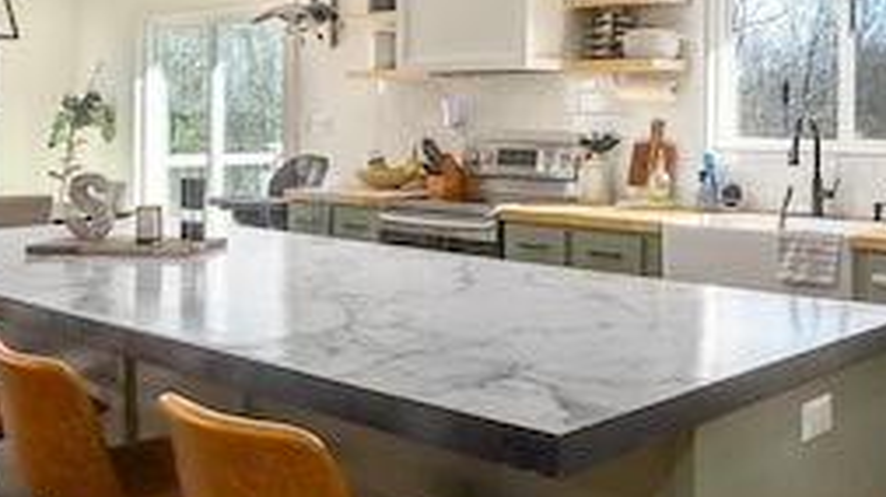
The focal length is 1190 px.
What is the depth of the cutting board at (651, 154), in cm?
530.9
